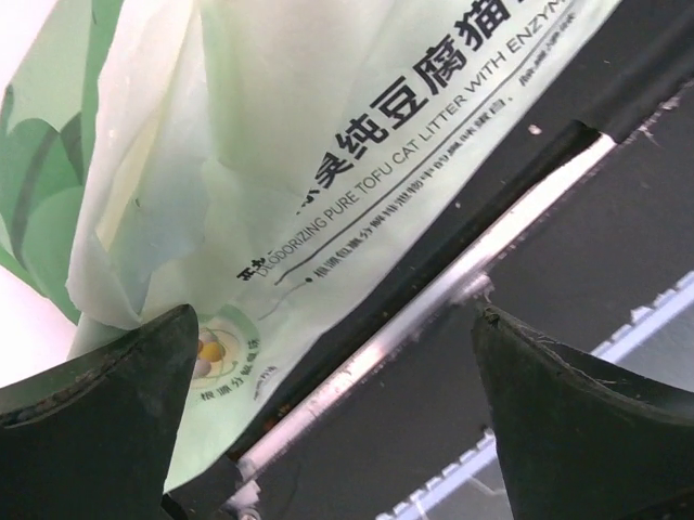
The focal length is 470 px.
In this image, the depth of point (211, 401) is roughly 17.0 centimetres.
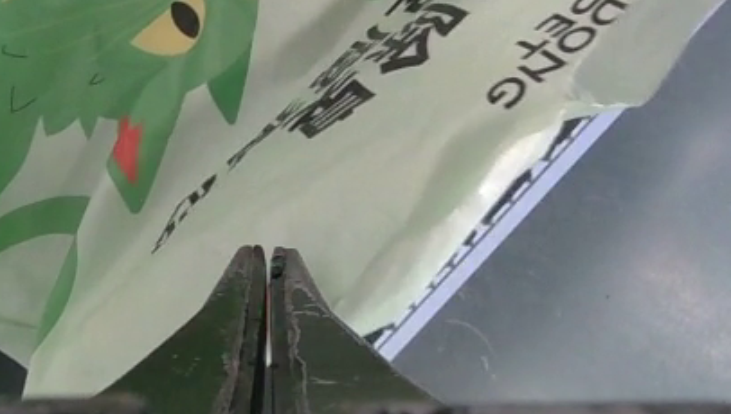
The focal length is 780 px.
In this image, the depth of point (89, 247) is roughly 22.4 centimetres.
